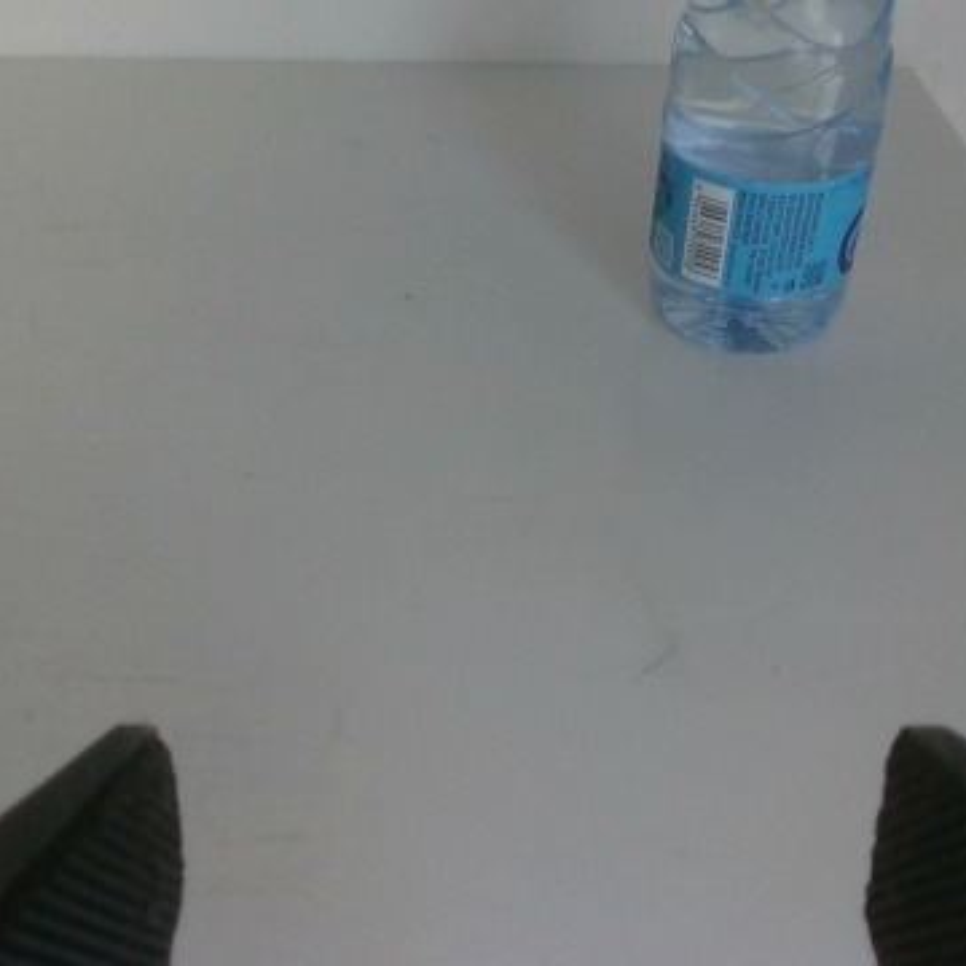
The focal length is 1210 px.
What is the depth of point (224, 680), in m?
0.289
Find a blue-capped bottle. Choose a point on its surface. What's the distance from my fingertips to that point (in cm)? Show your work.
Where the fingertips would meet: at (536, 803), depth: about 11.9 cm
Blue-capped bottle: at (782, 63), depth: about 33.9 cm
Ahead = object depth - fingertip depth = 33.9 - 11.9 = 22.0 cm
Right of the fingertips: about 8.0 cm
Down from the fingertips: about -14.7 cm
Straight-line distance = sqrt(ahead^2 + right^2 + down^2) = sqrt(22.0^2 + 8.0^2 + (-14.7)^2) = 27.6 cm
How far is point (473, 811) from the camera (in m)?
0.260
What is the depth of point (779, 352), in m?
0.399
